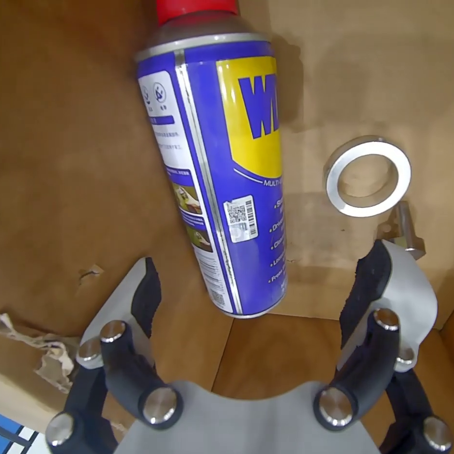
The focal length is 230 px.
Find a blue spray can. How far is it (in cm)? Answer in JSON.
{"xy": [212, 169], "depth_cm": 10.5}
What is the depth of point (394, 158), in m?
0.137
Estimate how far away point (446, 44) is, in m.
0.103
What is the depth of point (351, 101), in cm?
12.9
